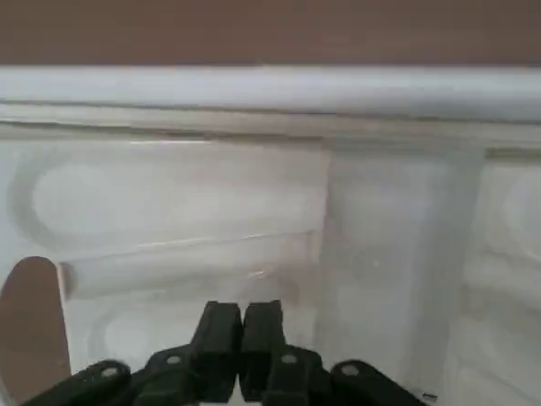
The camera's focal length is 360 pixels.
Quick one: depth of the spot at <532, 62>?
26.9cm
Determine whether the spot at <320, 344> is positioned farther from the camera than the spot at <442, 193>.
Yes
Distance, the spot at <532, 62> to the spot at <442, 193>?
11.8cm
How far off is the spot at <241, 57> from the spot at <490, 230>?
24.7cm
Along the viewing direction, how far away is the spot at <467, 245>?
27.8cm
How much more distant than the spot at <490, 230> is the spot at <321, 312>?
4.7cm
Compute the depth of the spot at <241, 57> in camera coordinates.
31.1cm
